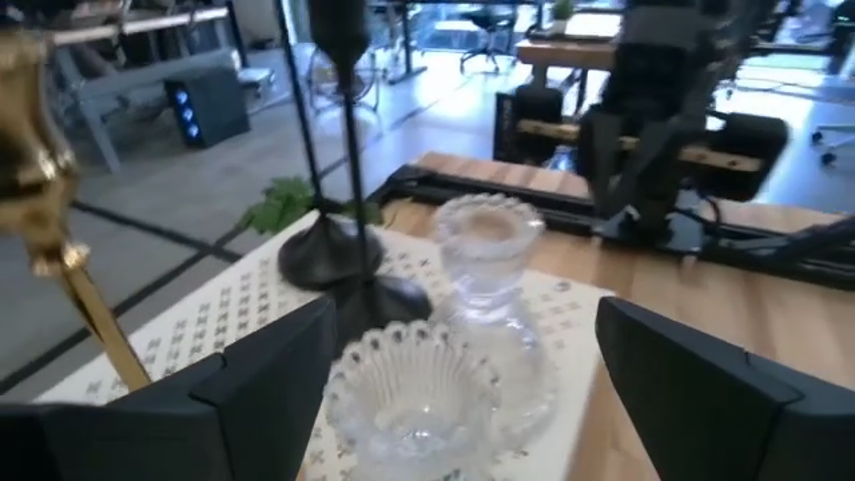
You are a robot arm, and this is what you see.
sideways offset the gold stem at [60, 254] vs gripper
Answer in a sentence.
With respect to the gripper tips, the lateral displacement of the gold stem at [60, 254] is 9.6 cm left.
